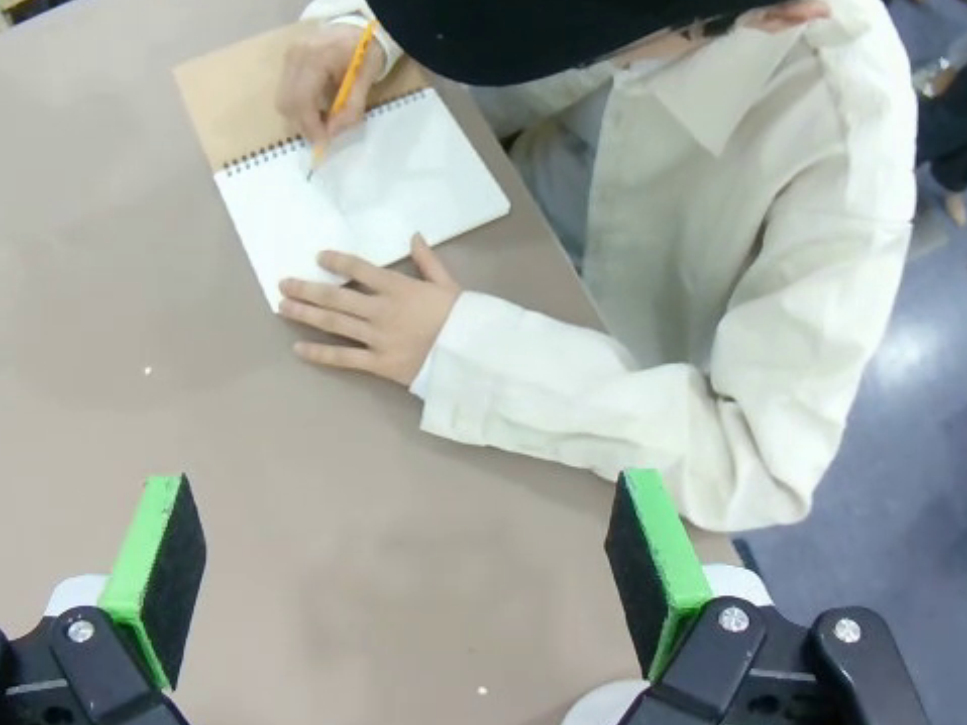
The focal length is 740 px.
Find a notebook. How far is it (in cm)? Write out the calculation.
Location: (398, 176)
Opposite edges: (218, 191), (443, 101)
Size in pixels = sqrt((443 - 218)^2 + (191 - 101)^2) = 242 px
Real size ≈ 21.1 cm
Distance from the camera = focal length * real size / size in pixels = 740 * 21.1 / 242 = 64.5 cm
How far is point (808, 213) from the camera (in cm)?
44.8
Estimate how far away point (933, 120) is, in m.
1.469
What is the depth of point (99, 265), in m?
0.549
